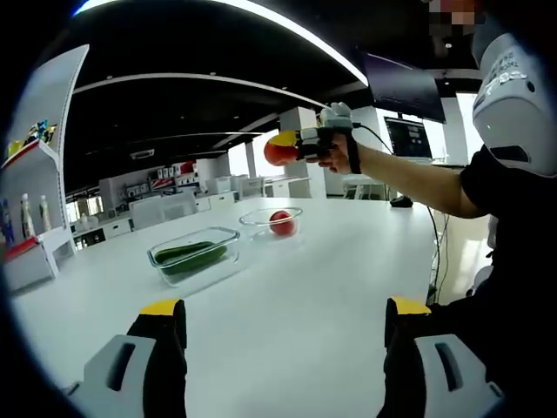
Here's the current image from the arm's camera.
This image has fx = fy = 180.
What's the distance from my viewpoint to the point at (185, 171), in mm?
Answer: I'd estimate 5961 mm.
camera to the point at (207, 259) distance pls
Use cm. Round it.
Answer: Roughly 35 cm.
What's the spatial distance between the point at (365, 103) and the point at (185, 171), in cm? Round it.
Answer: Close to 625 cm.
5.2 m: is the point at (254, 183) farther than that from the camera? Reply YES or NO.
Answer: NO
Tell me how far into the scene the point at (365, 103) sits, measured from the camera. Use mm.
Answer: 3857 mm or so.
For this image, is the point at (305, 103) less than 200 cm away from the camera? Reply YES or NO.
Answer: NO
